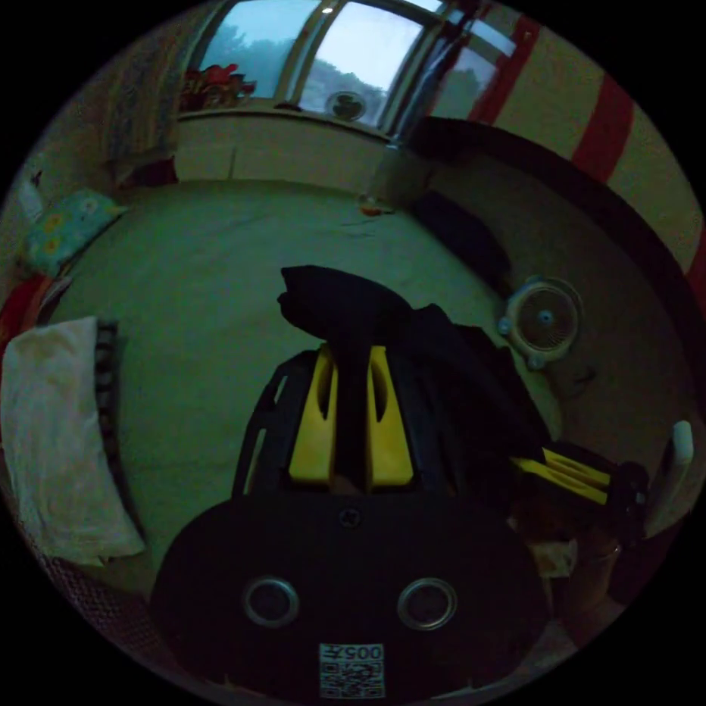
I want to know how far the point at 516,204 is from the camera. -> Maybe 83.5 cm.
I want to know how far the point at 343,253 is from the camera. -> Maybe 77.7 cm.
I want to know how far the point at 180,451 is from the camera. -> Maybe 26.6 cm.
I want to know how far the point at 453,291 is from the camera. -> Maybe 85.7 cm.
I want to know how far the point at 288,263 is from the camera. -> Maybe 64.5 cm.
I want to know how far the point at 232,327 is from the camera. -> Maybe 44.7 cm.
